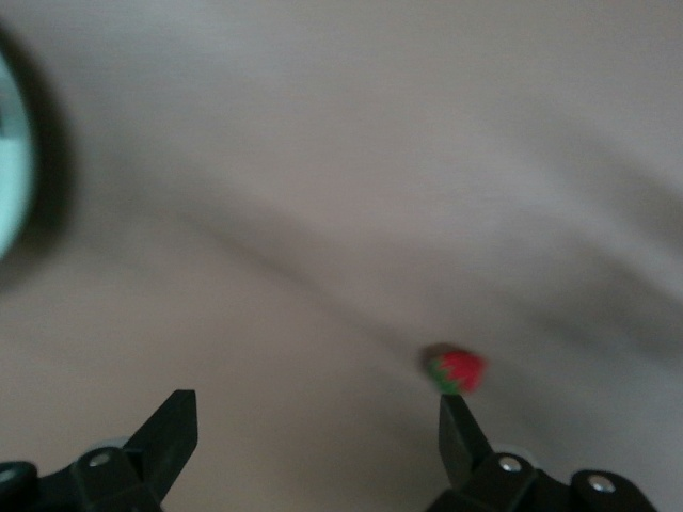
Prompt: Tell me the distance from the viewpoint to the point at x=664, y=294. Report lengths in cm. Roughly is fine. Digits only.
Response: 27

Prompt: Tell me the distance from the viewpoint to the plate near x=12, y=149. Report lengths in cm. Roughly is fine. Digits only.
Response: 23

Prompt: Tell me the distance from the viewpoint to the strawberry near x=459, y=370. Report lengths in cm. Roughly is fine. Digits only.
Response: 26

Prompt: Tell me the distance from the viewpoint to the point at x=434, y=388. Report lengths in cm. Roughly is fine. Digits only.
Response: 29

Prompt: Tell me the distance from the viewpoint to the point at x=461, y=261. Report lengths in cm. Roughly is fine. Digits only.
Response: 27

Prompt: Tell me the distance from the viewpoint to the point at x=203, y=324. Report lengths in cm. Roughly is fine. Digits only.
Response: 27

